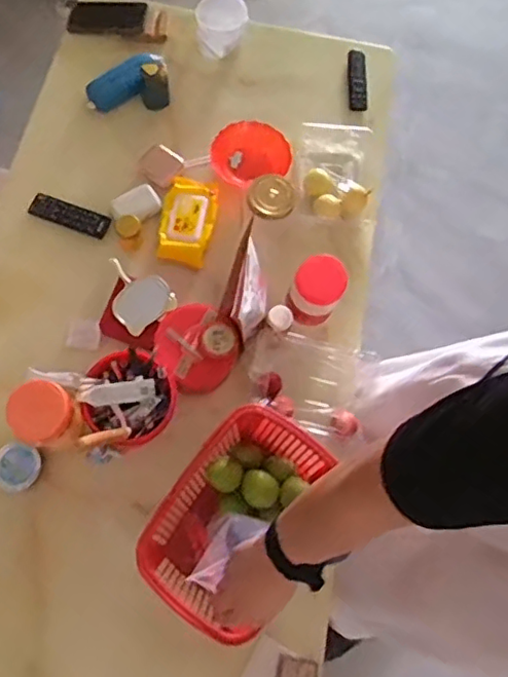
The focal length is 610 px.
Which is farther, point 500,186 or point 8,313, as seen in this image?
point 500,186

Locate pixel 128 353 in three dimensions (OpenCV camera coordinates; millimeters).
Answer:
(-185, 22, 890)

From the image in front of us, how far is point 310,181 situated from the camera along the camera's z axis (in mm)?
1094

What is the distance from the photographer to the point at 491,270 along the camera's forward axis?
5.198 feet

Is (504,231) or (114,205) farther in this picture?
(504,231)

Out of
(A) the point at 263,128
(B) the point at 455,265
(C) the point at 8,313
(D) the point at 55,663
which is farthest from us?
(B) the point at 455,265

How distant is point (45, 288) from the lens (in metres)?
1.02

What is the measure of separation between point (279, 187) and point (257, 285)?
0.653 ft

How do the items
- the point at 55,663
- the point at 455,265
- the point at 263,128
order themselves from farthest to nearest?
the point at 455,265
the point at 263,128
the point at 55,663

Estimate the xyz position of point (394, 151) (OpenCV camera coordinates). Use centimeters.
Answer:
(36.8, -49.3, 159.2)

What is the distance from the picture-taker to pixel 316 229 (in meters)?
1.07

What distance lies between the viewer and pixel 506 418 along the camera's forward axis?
373mm

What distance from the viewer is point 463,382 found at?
67.9cm

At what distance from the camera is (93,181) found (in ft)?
3.49

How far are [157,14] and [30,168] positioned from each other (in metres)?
0.43

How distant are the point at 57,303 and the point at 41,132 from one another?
34.7 cm

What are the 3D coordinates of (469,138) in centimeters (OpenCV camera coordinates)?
(60.2, -56.3, 170.6)

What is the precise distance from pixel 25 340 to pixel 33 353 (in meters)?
0.03

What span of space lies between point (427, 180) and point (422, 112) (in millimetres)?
195

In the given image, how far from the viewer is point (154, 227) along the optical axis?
1.06 m

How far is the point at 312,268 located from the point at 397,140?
819mm

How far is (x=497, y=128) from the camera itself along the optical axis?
1.72 metres

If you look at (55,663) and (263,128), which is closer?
(55,663)
